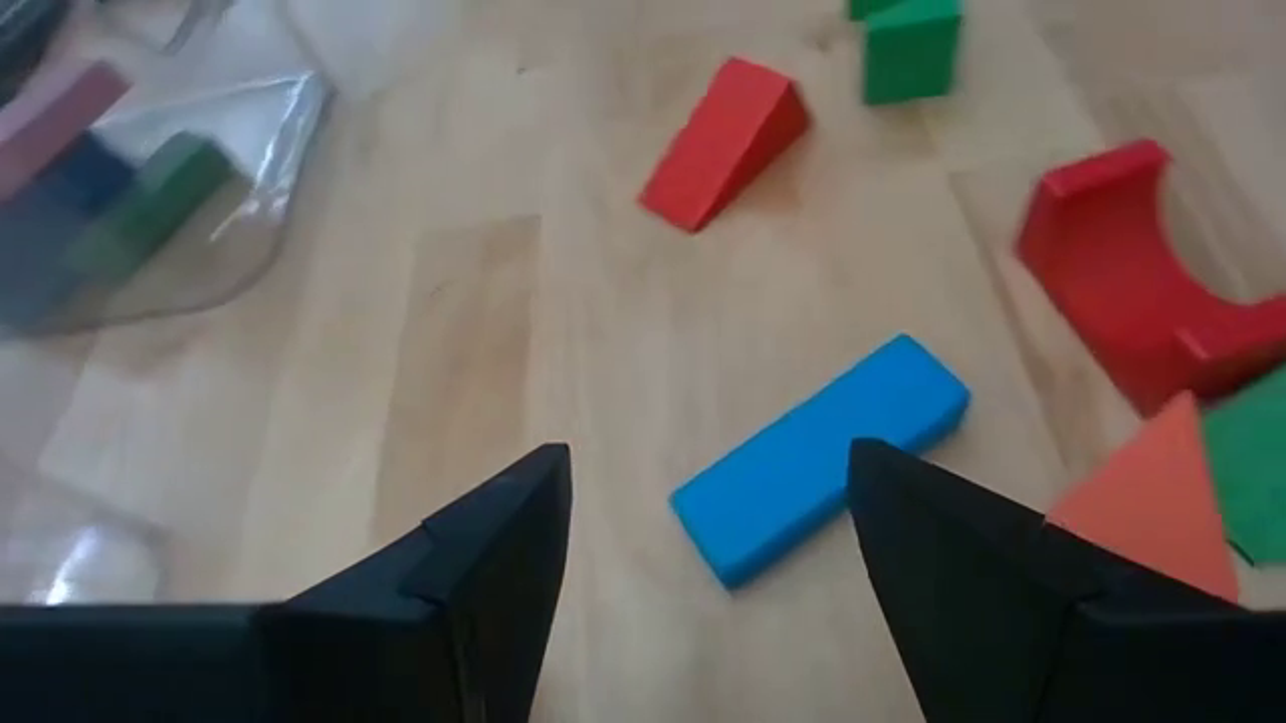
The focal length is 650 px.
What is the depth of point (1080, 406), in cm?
16.3
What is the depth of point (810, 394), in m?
0.181
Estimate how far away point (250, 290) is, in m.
0.259
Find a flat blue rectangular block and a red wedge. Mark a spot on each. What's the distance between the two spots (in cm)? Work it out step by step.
Flat blue rectangular block: at (818, 460), depth ≈ 15.7 cm
Red wedge: at (726, 139), depth ≈ 21.8 cm
Difference across the image ≈ 10.0 cm
Depth difference = 21.8 - 15.7 = 6.1 cm
Straight-line distance = sqrt(difference across the image^2 + depth difference^2) = sqrt(10.0^2 + 6.1^2) = 11.7 cm
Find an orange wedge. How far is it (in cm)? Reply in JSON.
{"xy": [1138, 499], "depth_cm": 12.4}
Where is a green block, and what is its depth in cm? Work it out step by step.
Location: (913, 47)
Edges: (863, 53), (955, 53)
Span in the image = 955 - 863 = 92 px
Real span ≈ 3.0 cm
Depth = focal length * real span / span in the image = 650 * 3.0 / 92 = 21.2 cm
